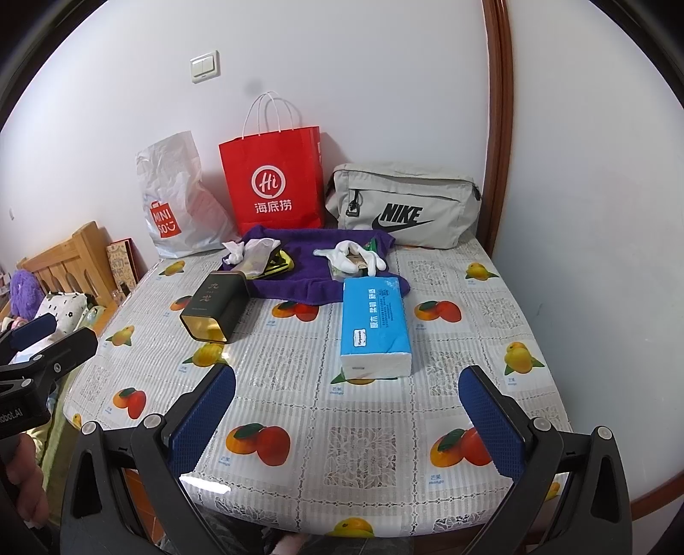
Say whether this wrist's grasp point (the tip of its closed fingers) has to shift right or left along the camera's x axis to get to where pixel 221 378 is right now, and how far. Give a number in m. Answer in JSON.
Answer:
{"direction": "left", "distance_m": 0.051}

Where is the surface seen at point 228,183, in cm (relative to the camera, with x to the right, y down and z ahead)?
(-29.9, -26.8, 57.5)

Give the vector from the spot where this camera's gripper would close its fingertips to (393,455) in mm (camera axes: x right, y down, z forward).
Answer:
(50, 151, 124)

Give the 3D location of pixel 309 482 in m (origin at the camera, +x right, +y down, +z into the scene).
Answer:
(-0.042, 0.211, 0.231)

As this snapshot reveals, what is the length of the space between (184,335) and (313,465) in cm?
32.7

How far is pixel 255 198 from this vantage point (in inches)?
23.61

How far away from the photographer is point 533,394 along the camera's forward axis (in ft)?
0.939

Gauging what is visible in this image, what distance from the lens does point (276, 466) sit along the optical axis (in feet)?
0.803

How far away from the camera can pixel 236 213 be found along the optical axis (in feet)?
2.067

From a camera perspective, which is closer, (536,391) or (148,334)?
(536,391)

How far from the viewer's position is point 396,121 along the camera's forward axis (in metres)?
0.588

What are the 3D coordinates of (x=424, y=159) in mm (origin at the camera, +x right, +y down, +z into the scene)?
(214, -366, 649)

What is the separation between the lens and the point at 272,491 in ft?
0.722

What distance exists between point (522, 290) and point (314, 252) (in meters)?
0.549

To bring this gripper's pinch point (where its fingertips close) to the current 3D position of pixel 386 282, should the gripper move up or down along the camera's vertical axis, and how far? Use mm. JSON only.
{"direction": "up", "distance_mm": 48}

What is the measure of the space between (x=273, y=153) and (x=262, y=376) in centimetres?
47.7

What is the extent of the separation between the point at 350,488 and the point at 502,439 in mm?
235

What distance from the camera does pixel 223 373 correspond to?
9.3cm

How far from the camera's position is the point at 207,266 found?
58.8 cm

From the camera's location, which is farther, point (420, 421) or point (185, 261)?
point (185, 261)

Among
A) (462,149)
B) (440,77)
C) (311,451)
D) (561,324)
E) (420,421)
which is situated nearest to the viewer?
(311,451)

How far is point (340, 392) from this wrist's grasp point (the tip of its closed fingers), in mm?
217

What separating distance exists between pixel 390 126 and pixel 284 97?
295 mm

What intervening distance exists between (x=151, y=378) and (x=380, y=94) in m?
0.799

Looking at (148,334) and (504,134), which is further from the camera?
(504,134)

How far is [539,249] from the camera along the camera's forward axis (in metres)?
0.512

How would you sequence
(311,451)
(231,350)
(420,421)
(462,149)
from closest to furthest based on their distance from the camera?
1. (311,451)
2. (420,421)
3. (231,350)
4. (462,149)
